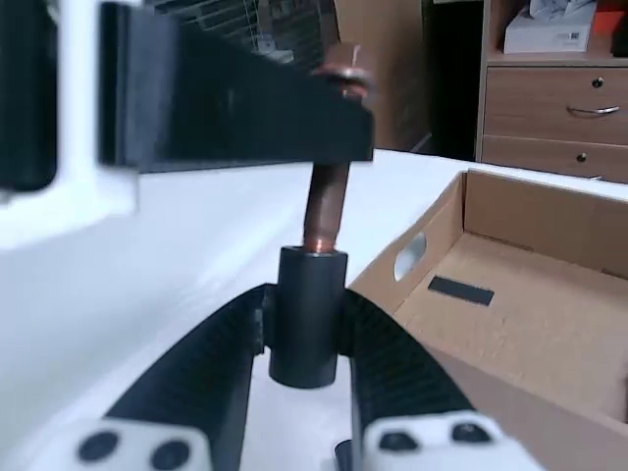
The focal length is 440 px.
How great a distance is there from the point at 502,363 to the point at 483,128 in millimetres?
1291

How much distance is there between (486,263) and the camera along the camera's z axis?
38.9 cm

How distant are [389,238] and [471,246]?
0.08 meters

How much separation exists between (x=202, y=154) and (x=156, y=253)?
43.9 centimetres

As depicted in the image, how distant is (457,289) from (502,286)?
0.04m

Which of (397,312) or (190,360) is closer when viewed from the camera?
(190,360)

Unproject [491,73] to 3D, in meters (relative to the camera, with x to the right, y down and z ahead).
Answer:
(0.515, -0.497, 1.357)

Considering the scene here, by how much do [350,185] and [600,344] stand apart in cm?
31.6

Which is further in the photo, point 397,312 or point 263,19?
point 263,19

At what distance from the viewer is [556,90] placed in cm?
129.3

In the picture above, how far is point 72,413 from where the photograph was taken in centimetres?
32.2

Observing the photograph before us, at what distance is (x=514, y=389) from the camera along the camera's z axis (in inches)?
8.62

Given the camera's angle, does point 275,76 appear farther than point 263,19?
No

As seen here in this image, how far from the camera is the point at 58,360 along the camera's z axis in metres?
0.37

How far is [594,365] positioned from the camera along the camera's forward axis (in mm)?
292

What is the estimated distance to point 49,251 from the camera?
51.5 cm

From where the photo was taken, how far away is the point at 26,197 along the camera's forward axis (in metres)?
0.06

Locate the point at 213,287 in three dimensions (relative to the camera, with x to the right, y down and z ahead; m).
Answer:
(-0.103, 0.049, 0.417)

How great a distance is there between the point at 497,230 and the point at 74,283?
0.42 meters

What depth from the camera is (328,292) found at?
0.13 m

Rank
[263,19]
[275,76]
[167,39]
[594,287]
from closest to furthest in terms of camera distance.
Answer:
1. [167,39]
2. [275,76]
3. [594,287]
4. [263,19]

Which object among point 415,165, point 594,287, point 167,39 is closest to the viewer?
point 167,39

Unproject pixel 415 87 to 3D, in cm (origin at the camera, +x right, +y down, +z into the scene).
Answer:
(34.6, -55.1, 165.0)
